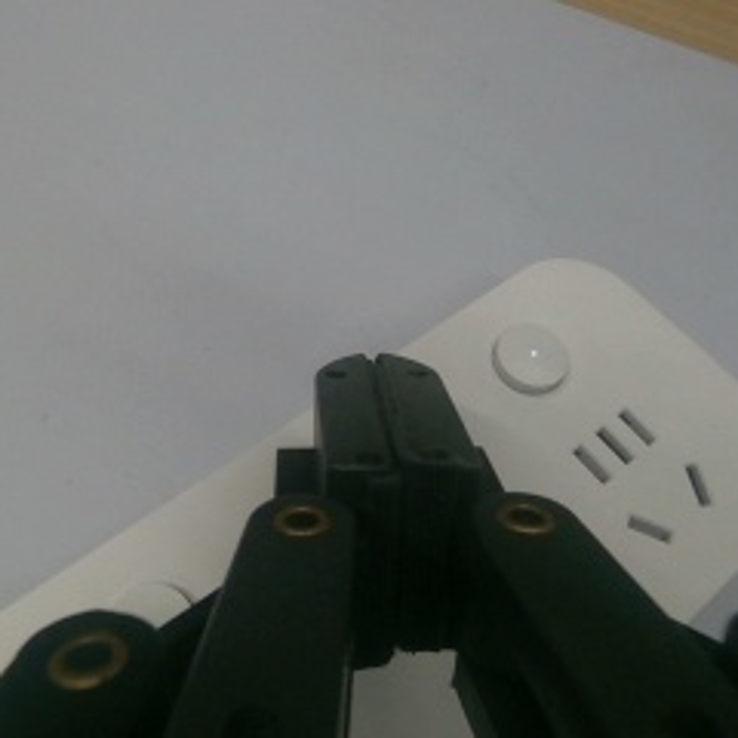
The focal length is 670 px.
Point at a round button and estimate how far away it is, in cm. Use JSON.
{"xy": [536, 358], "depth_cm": 12.7}
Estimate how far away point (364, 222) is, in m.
0.178
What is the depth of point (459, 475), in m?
0.077
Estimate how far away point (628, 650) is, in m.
0.054
